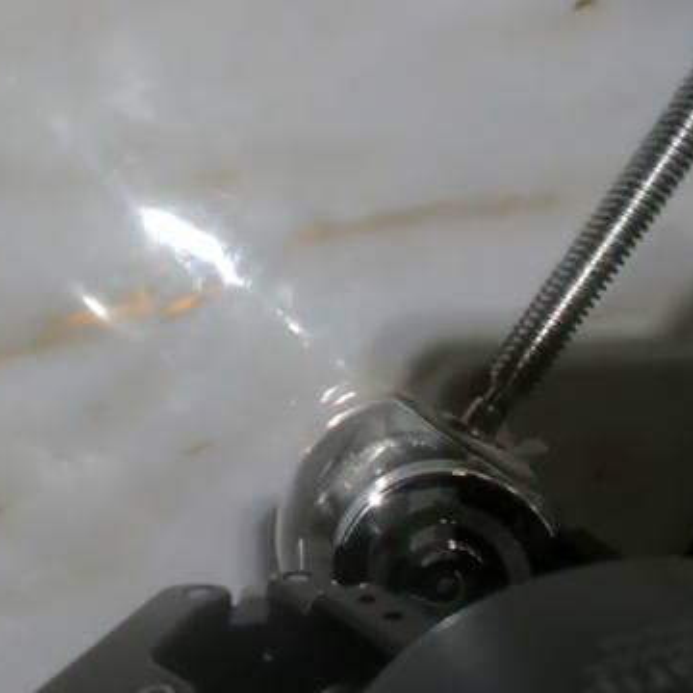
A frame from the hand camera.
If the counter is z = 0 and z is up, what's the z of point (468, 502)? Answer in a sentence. Relative to the counter, the height of point (468, 502) is 8.1cm.
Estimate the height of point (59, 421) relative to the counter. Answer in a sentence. Point (59, 421) is 0.0cm above the counter.
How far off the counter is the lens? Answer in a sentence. The lens's height over the counter is 27.8cm.
